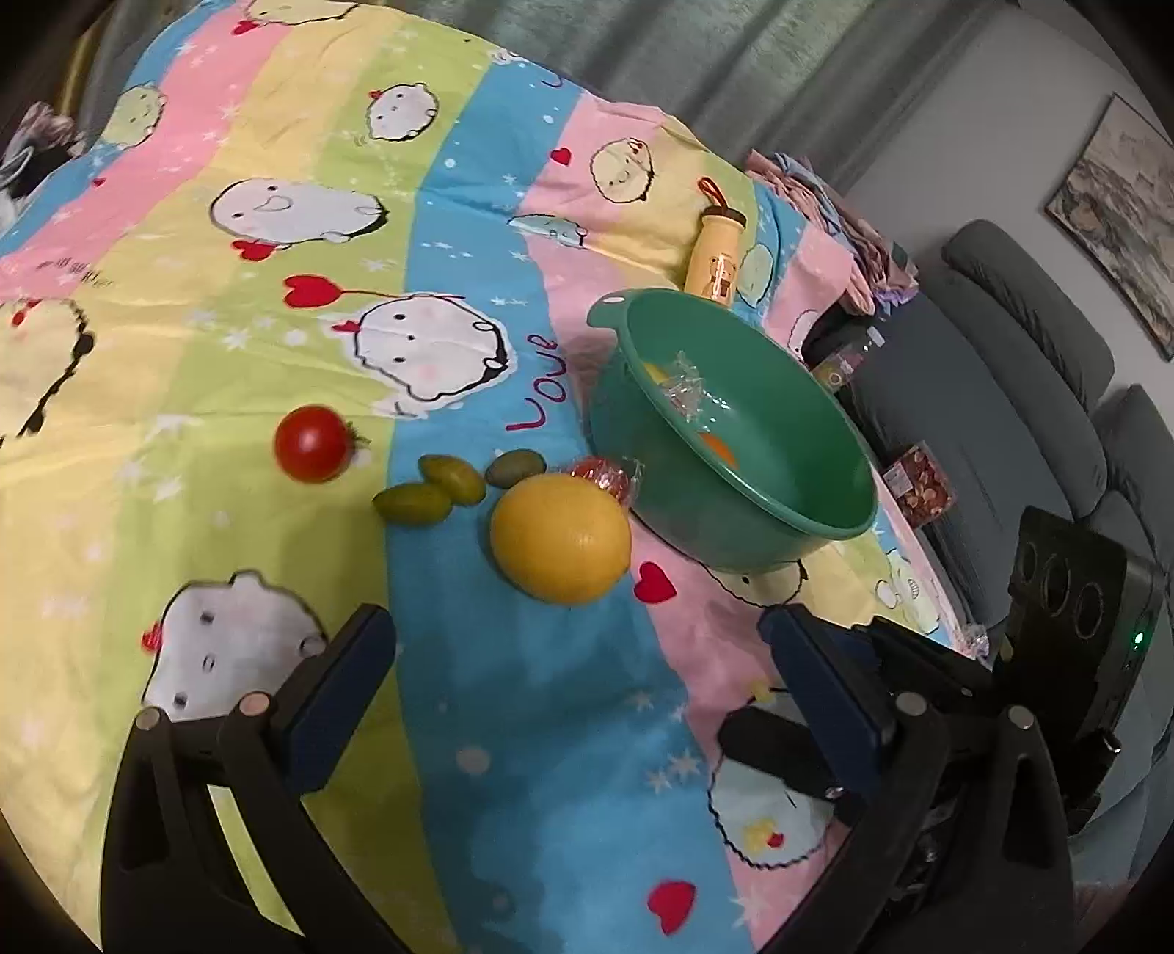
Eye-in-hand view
Prompt: The large yellow fruit located at (x=560, y=534): how wide?
Response: Somewhere near 5.6 centimetres.

